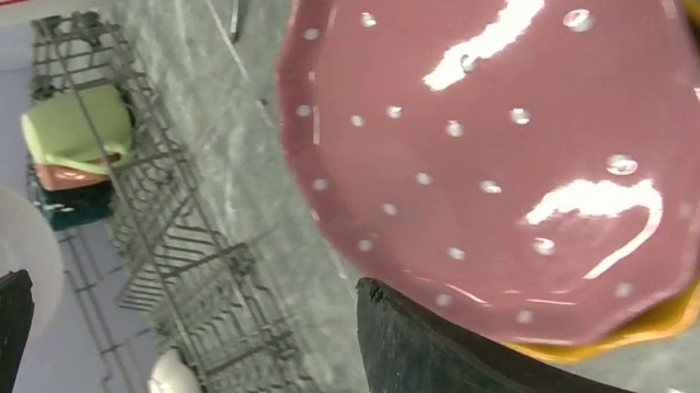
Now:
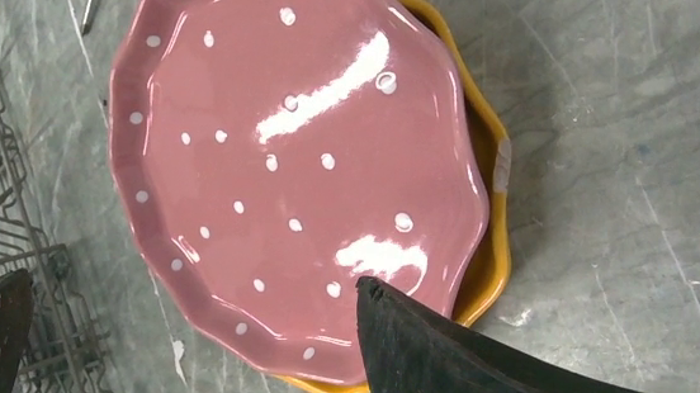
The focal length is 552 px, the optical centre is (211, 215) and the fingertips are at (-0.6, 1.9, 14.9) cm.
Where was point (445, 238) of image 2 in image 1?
[679, 173]
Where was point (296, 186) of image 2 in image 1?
[485, 148]
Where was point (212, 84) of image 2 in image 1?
[377, 62]
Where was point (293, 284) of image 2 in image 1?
[495, 248]
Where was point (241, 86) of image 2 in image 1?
[409, 58]
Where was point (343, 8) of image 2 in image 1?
out of view
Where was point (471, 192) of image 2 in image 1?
out of view
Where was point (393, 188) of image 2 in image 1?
[603, 130]
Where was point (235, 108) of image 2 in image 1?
[406, 81]
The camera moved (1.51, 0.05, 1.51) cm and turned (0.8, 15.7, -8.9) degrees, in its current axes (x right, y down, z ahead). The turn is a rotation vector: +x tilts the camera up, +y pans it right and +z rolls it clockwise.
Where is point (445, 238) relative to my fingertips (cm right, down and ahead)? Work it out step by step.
Match in image 1: (679, 173)
Lens distortion: small, but the parallax is too slight for a reliable depth
Depth: about 19.7 cm
Right of the camera = (x - centre x) * depth / focal length = (445 - 211) * 19.7 / 552 = 8.4 cm
Down from the camera = (y - centre y) * depth / focal length = (238 - 215) * 19.7 / 552 = 0.8 cm
From the fingertips = (right, down, depth) - fingertips = (8.4, 0.8, 19.7) - (-0.6, 1.9, 14.9) = (9.0, -1.1, 4.8) cm
Would closing now pinch that exact spot? no
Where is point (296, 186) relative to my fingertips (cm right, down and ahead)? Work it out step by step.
Match in image 1: (485, 148)
Lens distortion: small, but the parallax is too slight for a reliable depth
Depth: about 24.2 cm
Right of the camera = (x - centre x) * depth / focal length = (296 - 211) * 24.2 / 552 = 3.7 cm
Down from the camera = (y - centre y) * depth / focal length = (186 - 215) * 24.2 / 552 = -1.3 cm
From the fingertips = (right, down, depth) - fingertips = (3.7, -1.3, 24.2) - (-0.6, 1.9, 14.9) = (4.3, -3.2, 9.3) cm
Would closing now pinch that exact spot? no
